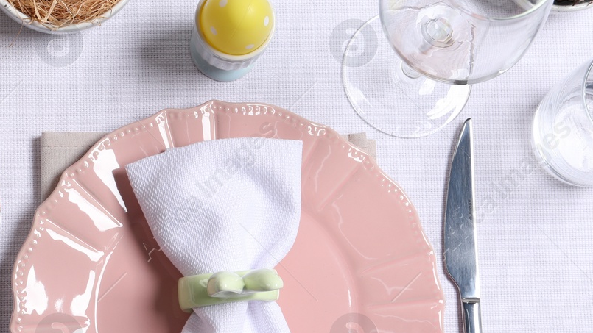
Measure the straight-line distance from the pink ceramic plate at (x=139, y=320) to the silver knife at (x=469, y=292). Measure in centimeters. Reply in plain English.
From the pink ceramic plate at (x=139, y=320) to the silver knife at (x=469, y=292) it is 21.1 cm.
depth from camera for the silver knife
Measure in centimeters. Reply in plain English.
The depth of the silver knife is 74.4 cm.
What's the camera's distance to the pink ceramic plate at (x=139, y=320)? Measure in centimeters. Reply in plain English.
Relative to the camera, the pink ceramic plate at (x=139, y=320) sits at a depth of 72.4 cm.
